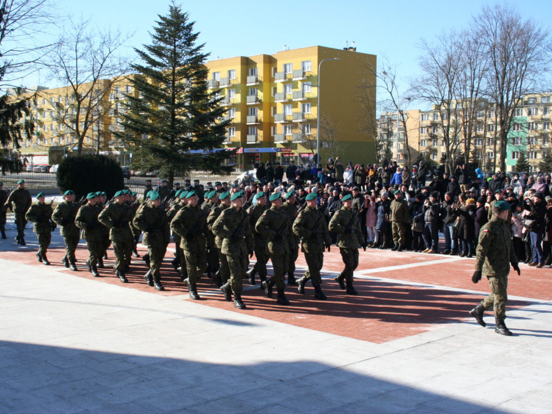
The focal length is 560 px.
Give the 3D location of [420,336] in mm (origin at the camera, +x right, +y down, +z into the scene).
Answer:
(2029, 1823, 7916)

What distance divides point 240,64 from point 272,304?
6143 centimetres

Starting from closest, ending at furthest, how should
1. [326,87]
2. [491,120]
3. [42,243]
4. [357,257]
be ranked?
[357,257] < [42,243] < [491,120] < [326,87]

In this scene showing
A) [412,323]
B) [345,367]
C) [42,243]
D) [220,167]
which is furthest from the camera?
[220,167]

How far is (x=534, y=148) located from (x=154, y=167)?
57721 millimetres

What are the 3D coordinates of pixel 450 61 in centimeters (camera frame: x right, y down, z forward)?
(1047, -872, 3371)

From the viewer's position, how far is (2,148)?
22.5 metres

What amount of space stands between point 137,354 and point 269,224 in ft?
12.4

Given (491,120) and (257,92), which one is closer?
(491,120)

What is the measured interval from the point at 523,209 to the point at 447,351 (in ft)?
30.2

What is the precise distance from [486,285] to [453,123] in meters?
34.2

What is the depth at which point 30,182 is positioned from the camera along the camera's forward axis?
4546 centimetres

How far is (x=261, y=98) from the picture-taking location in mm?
68341

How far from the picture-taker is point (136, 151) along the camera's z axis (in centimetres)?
3729

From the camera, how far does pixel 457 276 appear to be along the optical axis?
1286cm

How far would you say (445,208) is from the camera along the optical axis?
16.5 meters

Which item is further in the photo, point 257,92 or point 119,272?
point 257,92

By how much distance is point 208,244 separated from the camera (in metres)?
11.8

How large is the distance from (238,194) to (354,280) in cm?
393

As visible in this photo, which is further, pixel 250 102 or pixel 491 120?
pixel 250 102

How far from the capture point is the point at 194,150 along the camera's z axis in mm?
36746

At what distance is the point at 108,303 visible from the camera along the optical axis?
9905 mm

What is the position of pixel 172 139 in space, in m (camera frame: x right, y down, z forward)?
(-6.67, -4.32, 36.29)
